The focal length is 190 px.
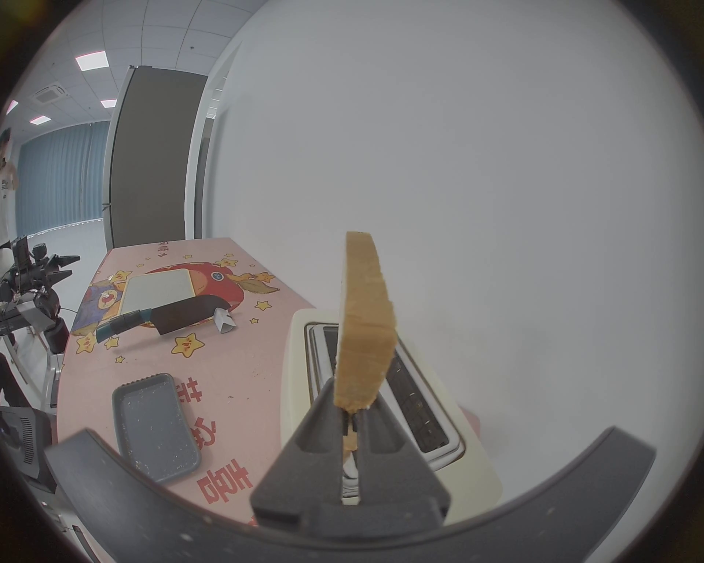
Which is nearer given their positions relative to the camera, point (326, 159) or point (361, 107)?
point (361, 107)

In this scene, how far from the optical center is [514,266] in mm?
206

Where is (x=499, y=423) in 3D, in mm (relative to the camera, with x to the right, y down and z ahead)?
(254, 244, 225)

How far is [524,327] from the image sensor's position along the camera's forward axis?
20.3 centimetres

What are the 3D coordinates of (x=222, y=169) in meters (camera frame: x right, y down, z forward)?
(-0.714, -0.620, 0.839)

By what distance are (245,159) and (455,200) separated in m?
0.80

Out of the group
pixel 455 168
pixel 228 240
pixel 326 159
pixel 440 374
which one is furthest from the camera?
pixel 228 240

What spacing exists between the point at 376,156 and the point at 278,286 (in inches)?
16.40

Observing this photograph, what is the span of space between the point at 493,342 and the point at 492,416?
0.469ft

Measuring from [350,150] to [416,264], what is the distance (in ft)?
0.86

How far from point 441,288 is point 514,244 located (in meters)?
0.12

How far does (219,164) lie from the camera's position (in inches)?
34.17

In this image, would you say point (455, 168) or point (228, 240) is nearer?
point (455, 168)

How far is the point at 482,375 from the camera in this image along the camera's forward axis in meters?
0.24

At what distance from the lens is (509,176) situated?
0.620 feet

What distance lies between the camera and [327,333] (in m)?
0.17

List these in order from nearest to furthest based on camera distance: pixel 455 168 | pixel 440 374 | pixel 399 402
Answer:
pixel 399 402
pixel 455 168
pixel 440 374

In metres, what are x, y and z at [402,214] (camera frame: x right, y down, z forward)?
(0.084, -0.111, 0.299)

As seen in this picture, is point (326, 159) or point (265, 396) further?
point (326, 159)

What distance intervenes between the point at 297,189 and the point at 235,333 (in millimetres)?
375

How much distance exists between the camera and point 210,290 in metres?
0.43

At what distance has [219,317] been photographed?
32.5 cm

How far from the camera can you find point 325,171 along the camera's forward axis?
38.8 cm
